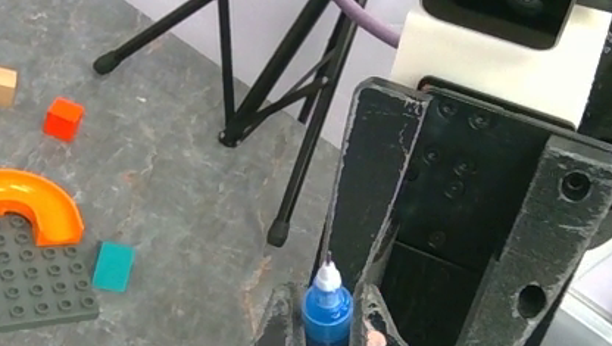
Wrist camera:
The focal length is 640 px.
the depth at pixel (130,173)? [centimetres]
59.8 centimetres.
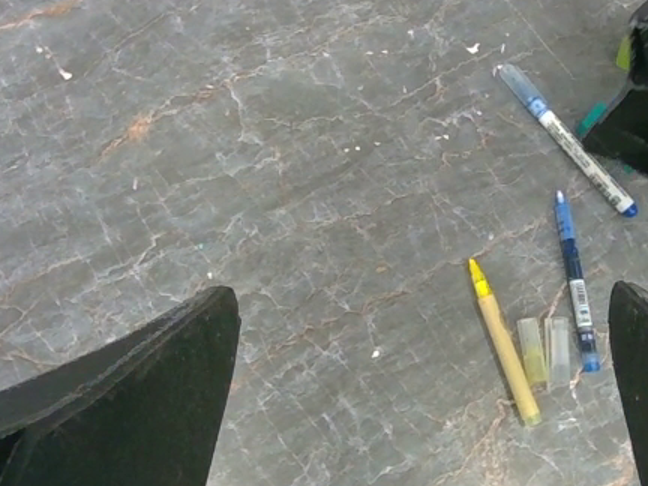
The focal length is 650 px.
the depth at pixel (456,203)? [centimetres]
41.3 centimetres.
